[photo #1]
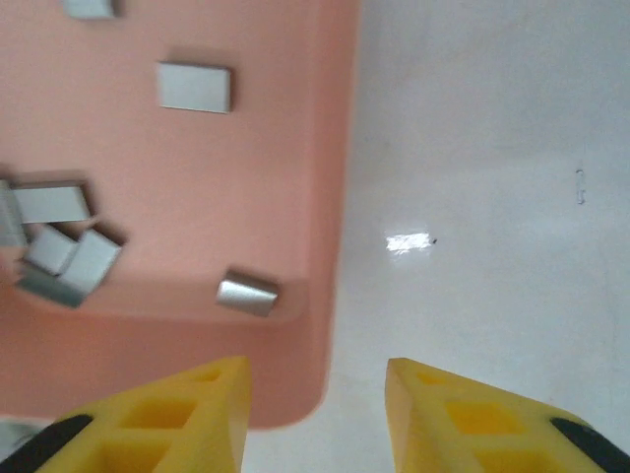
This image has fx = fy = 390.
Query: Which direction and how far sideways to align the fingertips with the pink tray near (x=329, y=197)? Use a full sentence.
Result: Lining my fingers up with the pink tray near (x=329, y=197) takes a sideways move of 3mm right.
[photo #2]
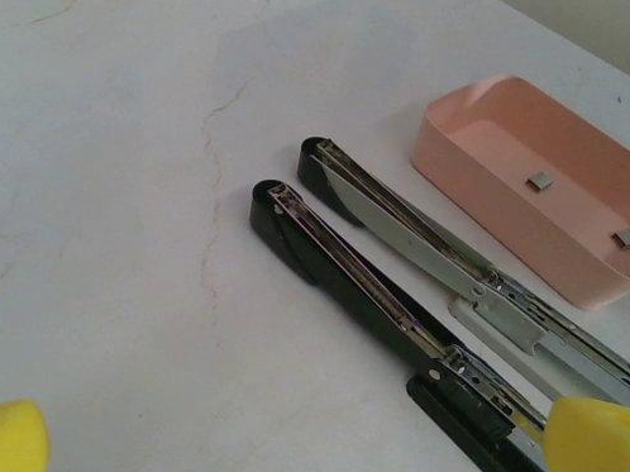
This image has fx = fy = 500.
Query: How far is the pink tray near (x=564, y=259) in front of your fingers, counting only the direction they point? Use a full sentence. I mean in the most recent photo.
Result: The gripper's remaining advance to be level with the pink tray near (x=564, y=259) is 202mm.
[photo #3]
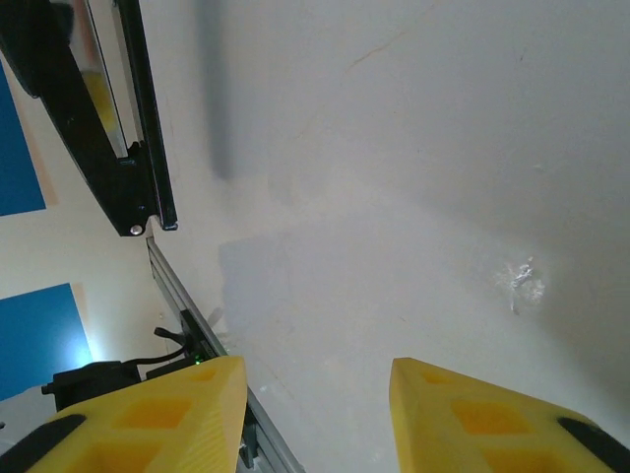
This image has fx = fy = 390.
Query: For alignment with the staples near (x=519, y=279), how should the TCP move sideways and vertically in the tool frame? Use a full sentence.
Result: To line the gripper up with the staples near (x=519, y=279), it should move 50mm right and 20mm up.
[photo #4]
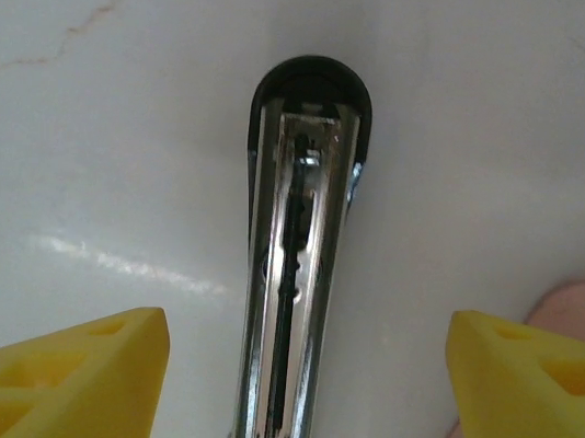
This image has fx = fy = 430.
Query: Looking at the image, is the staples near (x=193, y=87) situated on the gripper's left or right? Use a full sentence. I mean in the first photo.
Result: To line up with the staples near (x=193, y=87), the gripper must shift left.
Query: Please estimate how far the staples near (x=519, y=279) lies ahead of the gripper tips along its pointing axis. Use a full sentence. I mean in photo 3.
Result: Counting only the direction the gripper points, the staples near (x=519, y=279) are ahead of the jaw tips by 13mm.
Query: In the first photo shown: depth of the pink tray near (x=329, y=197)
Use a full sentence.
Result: The distance between the lens and the pink tray near (x=329, y=197) is 128mm.
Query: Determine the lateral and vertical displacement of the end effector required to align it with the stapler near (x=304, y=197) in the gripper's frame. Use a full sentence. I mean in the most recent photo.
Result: The horizontal and vertical correction to target the stapler near (x=304, y=197) is 1mm left and 22mm up.
